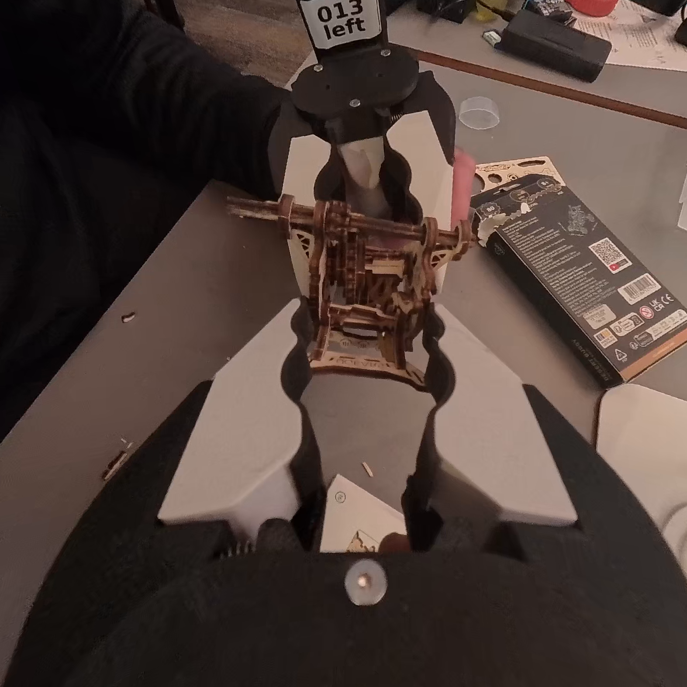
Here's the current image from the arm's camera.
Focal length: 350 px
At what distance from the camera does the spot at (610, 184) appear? Roughly 35.0 centimetres from the viewpoint.
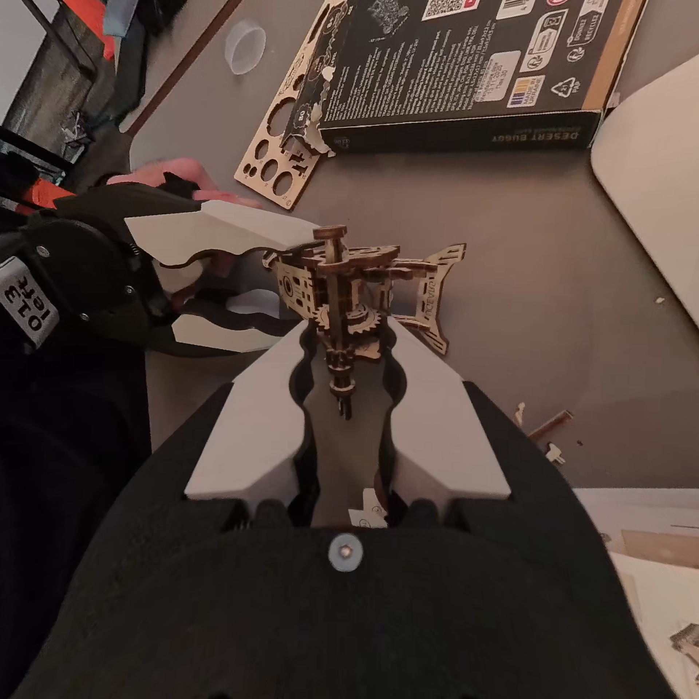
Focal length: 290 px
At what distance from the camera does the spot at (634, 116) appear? Roughly 13.6 centimetres from the viewpoint.
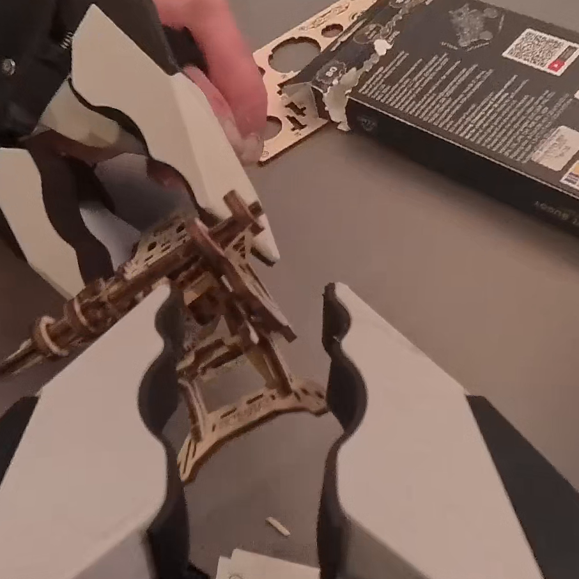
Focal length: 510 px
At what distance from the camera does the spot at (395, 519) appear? Roughly 6.9 centimetres from the viewpoint.
